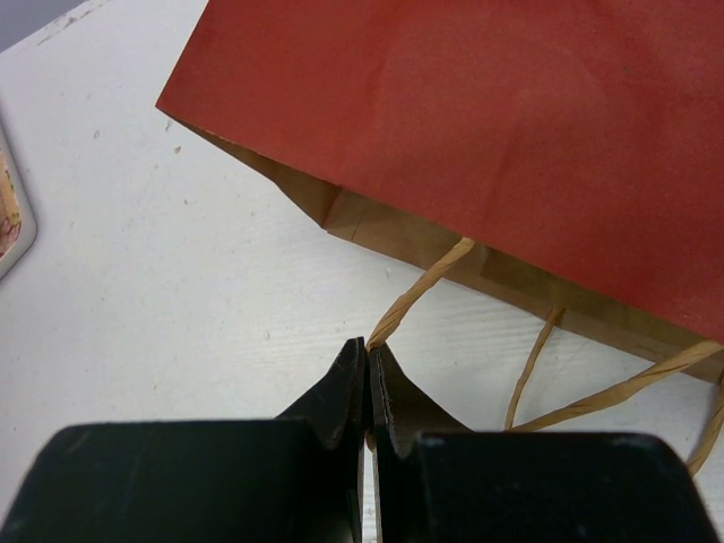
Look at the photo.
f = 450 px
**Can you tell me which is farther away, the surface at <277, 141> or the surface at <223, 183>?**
the surface at <223, 183>

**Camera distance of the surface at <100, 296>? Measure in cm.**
35.5 cm from the camera.

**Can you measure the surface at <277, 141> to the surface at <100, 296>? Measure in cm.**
I get 28.8 cm.

